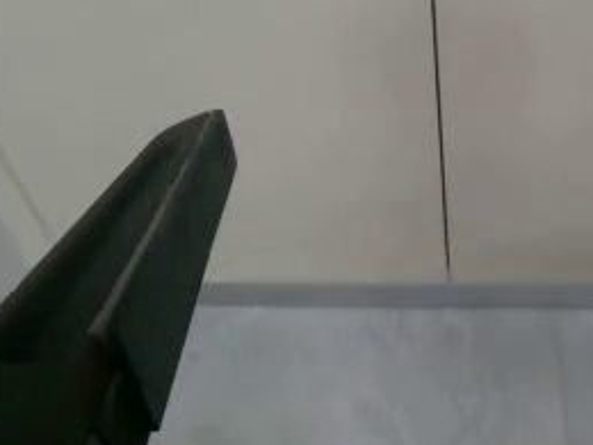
Operator: Could you check if the spot at pixel column 174, row 110 is closer to the camera than 10 inches? (yes/no)
Robot: No.
Operator: What's the depth of the spot at pixel column 386, row 149 in this frame? Tell me briefly.
Robot: I'd estimate 25.4 inches.
Operator: Which is the closer of the two, the spot at pixel column 204, row 359 or the spot at pixel column 379, row 53? Tell me briefly.
Robot: The nearer one is the spot at pixel column 379, row 53.
